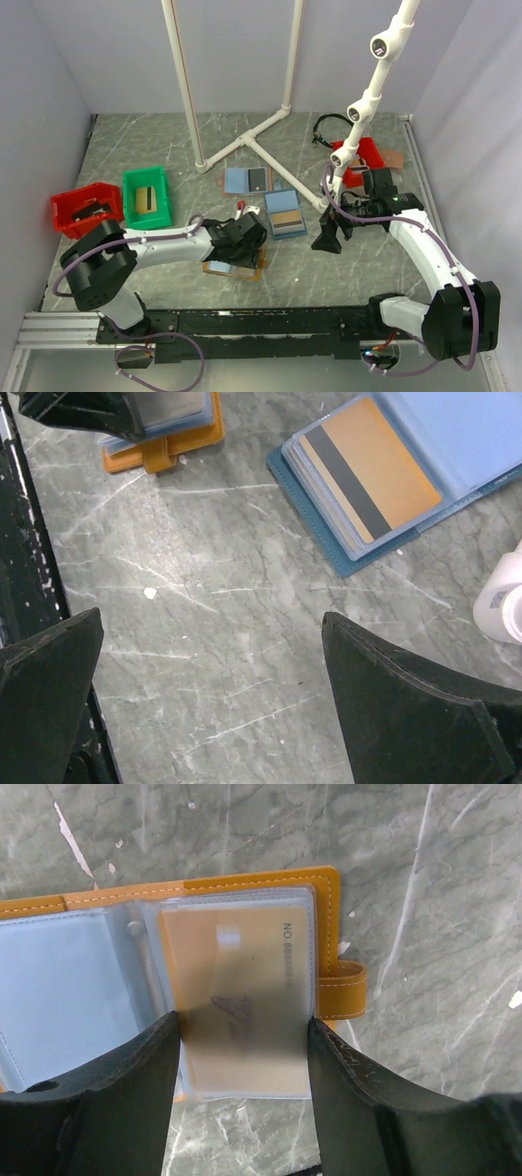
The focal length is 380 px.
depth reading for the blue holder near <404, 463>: 239 mm
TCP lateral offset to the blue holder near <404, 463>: 121 mm to the right
